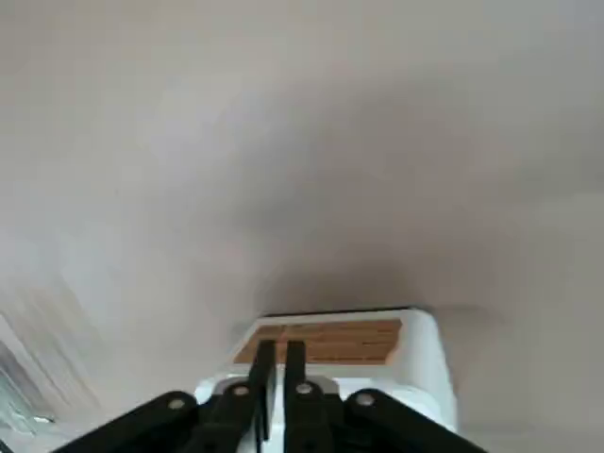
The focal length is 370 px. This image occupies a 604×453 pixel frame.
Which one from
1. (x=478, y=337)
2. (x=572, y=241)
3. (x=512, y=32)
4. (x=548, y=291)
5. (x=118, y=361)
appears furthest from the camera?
(x=118, y=361)

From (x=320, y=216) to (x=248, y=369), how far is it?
15.2cm

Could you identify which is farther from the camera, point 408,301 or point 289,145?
point 408,301

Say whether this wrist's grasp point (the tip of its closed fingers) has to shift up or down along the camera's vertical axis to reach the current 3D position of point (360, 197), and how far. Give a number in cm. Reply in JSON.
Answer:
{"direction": "up", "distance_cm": 8.1}

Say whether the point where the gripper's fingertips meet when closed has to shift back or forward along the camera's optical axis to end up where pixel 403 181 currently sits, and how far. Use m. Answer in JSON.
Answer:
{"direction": "forward", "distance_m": 0.146}

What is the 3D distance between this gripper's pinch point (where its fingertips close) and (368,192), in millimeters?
193

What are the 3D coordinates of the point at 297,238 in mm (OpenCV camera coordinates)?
(-5, 10, 363)

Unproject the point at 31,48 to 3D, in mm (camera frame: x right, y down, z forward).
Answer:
(-278, -184, 372)

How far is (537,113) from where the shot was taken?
0.249 m

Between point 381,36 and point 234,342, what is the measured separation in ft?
1.246

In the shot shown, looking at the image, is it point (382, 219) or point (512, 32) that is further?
point (382, 219)

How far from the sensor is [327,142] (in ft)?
1.014

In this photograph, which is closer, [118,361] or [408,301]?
[408,301]

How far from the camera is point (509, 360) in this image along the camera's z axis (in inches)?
13.40

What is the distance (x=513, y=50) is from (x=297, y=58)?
15.2 centimetres

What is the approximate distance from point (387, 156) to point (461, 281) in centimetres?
13.0

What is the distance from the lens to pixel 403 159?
0.293 meters

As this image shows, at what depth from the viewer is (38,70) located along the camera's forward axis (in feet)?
1.251

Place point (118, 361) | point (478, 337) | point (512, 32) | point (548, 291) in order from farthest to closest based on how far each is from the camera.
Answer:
point (118, 361) → point (478, 337) → point (548, 291) → point (512, 32)

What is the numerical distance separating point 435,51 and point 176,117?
0.236 meters

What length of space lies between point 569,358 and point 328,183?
261mm

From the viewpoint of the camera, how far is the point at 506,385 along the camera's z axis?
0.354m

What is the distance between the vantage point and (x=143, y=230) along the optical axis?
0.436m

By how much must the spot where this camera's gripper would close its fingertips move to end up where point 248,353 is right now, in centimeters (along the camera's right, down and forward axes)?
(-4.4, 6.7, 19.8)

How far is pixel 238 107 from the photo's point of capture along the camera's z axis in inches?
12.68

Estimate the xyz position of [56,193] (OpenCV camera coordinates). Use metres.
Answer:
(-0.315, -0.044, 0.462)

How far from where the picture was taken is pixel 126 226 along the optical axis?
44.3 cm
